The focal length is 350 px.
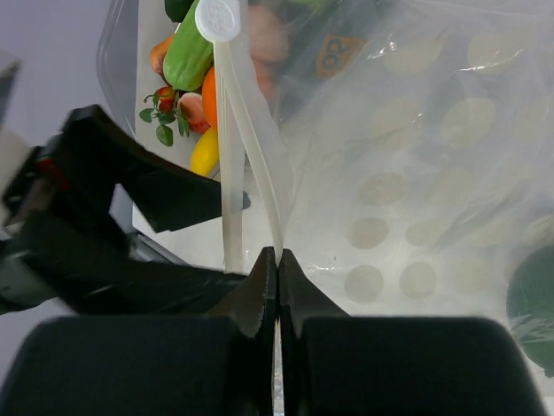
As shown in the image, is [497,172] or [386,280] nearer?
[497,172]

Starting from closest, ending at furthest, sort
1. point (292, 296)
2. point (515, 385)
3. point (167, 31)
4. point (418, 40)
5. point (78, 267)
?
point (515, 385) → point (292, 296) → point (78, 267) → point (418, 40) → point (167, 31)

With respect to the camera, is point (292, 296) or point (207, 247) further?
point (207, 247)

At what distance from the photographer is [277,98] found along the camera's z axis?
359 mm

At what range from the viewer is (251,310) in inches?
3.24

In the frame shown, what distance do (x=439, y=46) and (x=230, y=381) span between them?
12.96 inches

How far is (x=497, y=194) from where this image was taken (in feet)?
0.920

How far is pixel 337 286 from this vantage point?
38.0cm

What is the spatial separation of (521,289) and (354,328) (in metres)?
0.316

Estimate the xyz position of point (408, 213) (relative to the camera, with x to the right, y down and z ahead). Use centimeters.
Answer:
(12.6, 0.5, 33.1)

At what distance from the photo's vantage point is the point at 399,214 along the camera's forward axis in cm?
33.6

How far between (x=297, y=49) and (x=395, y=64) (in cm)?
9.7

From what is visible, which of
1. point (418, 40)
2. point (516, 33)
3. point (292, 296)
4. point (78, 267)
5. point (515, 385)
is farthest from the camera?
point (418, 40)

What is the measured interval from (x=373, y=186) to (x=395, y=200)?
0.026 meters

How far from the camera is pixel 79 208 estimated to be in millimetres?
196

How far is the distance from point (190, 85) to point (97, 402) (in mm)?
370

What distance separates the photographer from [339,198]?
0.366 meters

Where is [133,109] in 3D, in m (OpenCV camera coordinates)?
(-0.217, -0.149, 0.527)

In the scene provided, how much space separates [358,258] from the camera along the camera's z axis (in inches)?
14.38

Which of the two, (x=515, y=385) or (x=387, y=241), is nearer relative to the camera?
(x=515, y=385)

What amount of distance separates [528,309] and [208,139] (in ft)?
1.153

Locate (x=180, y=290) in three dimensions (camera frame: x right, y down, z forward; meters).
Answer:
(-0.046, 0.039, 0.165)

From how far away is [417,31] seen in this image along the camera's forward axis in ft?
0.977
